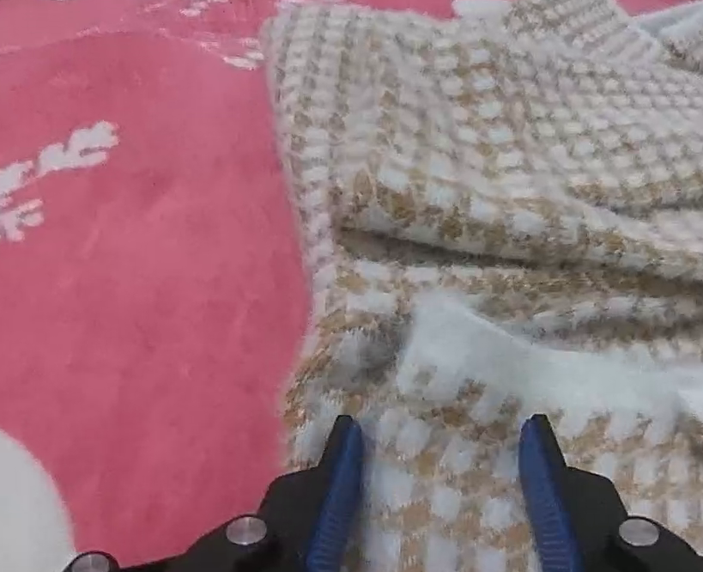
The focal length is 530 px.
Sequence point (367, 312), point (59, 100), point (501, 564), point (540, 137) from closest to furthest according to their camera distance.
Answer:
1. point (501, 564)
2. point (367, 312)
3. point (540, 137)
4. point (59, 100)

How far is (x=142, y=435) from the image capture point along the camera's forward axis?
0.430 ft

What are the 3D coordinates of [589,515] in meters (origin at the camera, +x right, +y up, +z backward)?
(0.040, -0.040, -0.079)

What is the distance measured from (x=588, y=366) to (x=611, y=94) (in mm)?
125

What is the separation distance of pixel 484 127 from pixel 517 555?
0.451 feet

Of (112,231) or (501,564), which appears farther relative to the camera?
(112,231)

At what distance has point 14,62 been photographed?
27.4 centimetres

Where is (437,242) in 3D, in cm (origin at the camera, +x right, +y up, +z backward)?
(2.4, 1.2, -14.8)

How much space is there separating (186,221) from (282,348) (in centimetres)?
6.5

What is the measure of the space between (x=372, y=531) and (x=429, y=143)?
0.385 ft

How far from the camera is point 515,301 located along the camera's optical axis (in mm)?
144

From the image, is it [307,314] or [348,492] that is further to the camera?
[307,314]

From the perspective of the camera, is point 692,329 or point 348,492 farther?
point 692,329

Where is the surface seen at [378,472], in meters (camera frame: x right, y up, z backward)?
(0.005, -0.040, -0.109)

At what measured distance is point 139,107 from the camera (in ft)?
0.760

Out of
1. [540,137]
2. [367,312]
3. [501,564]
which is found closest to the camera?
[501,564]

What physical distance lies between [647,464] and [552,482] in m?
0.042

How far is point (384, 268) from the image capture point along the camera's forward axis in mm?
144

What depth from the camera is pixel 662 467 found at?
109 mm

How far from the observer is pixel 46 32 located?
310 mm

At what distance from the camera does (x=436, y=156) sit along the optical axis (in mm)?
162

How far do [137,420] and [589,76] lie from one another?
0.210 metres

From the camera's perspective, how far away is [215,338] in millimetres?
151
